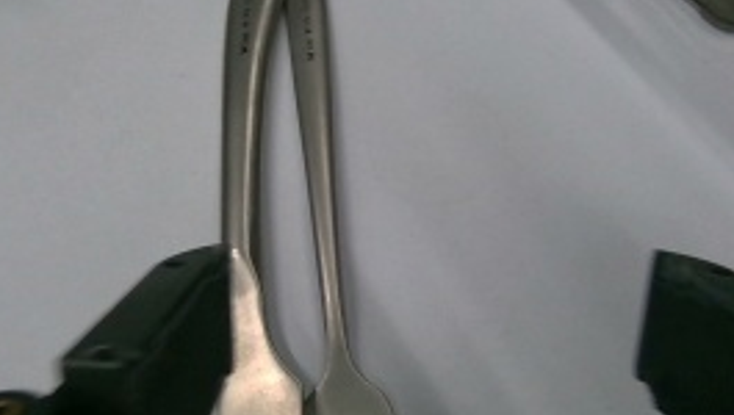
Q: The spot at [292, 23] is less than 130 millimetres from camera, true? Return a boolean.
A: False
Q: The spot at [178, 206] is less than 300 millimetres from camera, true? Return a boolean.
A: True
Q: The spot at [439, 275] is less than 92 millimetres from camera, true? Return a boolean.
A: False
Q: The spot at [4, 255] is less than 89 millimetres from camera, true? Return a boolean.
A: False
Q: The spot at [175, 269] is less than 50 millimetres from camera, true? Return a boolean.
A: False
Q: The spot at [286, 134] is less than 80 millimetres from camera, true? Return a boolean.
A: False
